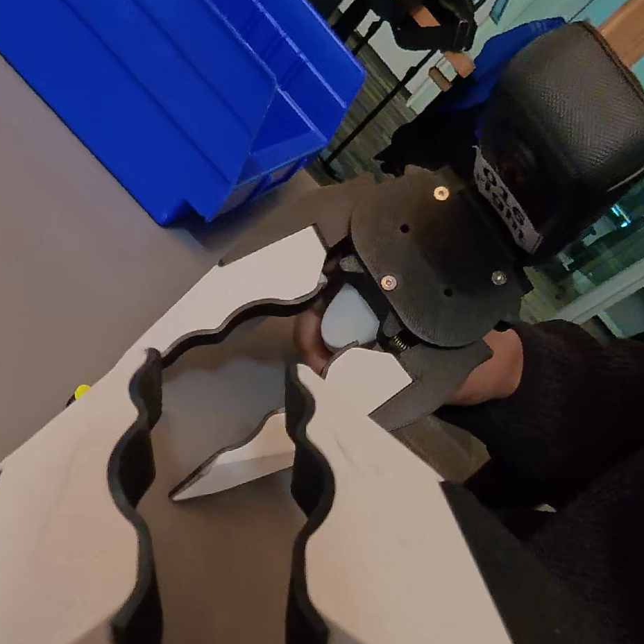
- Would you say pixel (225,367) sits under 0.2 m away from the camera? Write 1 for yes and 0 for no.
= 0
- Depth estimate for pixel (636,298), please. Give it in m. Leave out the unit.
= 4.596
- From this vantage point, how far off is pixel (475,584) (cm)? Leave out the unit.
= 7.4
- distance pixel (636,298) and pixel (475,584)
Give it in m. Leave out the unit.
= 5.028
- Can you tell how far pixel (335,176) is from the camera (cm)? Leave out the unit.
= 329.0
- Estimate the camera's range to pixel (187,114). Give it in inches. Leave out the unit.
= 11.3
